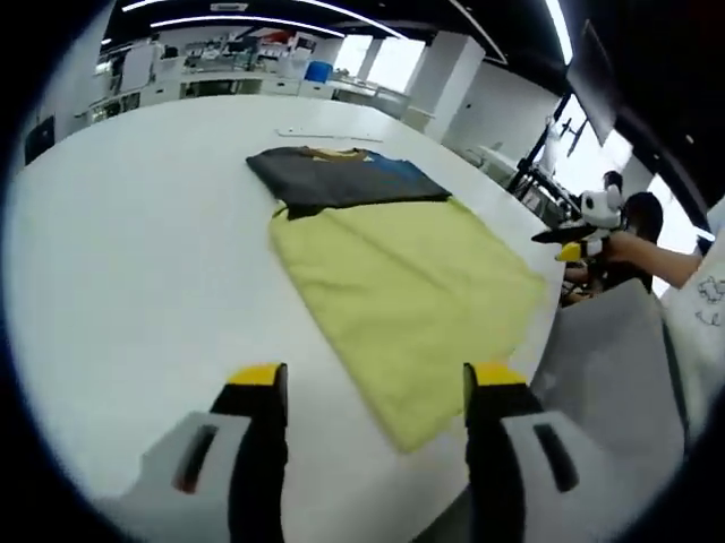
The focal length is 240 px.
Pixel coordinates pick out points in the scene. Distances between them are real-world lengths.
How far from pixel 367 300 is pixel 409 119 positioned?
416.4 cm

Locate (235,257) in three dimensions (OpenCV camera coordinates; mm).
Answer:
(-120, -7, 183)

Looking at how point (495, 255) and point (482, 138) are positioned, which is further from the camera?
point (482, 138)

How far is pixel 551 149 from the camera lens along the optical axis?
71.4 cm

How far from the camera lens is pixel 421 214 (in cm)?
34.6

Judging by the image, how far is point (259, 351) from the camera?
0.457 feet

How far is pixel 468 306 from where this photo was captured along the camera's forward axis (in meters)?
0.242

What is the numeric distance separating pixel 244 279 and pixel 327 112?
76.4 centimetres

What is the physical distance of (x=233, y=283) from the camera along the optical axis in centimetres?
16.6

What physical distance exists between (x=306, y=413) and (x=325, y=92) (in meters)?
2.736

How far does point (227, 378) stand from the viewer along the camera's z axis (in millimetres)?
117

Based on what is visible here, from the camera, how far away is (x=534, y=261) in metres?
0.408

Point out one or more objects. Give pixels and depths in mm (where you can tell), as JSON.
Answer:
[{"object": "white table", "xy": [125, 249]}, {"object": "folded dark garment", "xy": [340, 179], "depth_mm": 327}, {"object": "yellow template", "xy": [402, 283], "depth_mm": 231}]

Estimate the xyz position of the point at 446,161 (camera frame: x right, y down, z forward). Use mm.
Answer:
(243, -343, 706)

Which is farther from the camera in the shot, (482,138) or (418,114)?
(482,138)

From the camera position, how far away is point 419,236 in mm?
300

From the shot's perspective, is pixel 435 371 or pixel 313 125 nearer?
pixel 435 371

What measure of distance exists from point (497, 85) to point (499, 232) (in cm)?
543.1
